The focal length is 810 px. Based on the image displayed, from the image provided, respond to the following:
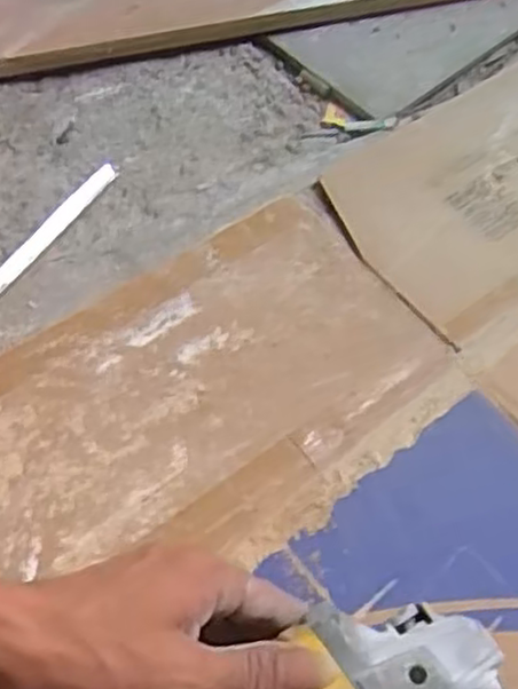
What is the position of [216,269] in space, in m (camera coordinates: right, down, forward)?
(-0.030, -0.052, 0.559)

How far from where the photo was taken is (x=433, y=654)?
363 millimetres

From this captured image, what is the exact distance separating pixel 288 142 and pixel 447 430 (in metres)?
0.280

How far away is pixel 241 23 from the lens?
0.690m

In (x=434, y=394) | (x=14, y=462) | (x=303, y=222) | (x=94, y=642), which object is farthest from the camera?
(x=303, y=222)

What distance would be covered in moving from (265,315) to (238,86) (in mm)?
246

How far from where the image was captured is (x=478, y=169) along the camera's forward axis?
0.634 meters

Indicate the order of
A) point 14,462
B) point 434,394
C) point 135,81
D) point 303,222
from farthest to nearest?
point 135,81, point 303,222, point 434,394, point 14,462

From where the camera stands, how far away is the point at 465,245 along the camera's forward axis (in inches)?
23.46

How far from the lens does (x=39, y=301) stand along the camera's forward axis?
1.800 feet

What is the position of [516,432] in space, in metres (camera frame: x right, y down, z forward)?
(0.157, 0.053, 0.517)

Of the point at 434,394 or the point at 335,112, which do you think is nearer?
the point at 434,394

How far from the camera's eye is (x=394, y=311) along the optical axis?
1.840ft

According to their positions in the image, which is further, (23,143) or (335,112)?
(335,112)

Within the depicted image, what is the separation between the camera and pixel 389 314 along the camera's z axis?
1.838ft

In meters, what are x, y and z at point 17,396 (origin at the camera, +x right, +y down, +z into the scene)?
(-0.150, 0.032, 0.492)

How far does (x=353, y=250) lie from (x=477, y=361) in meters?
0.114

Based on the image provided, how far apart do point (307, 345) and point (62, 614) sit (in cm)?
26.8

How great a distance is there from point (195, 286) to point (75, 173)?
154 mm

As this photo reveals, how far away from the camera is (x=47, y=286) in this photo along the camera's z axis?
1.826 feet

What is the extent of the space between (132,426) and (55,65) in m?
0.344

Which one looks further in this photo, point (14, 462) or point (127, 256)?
point (127, 256)

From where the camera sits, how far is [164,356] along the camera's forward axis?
522 millimetres
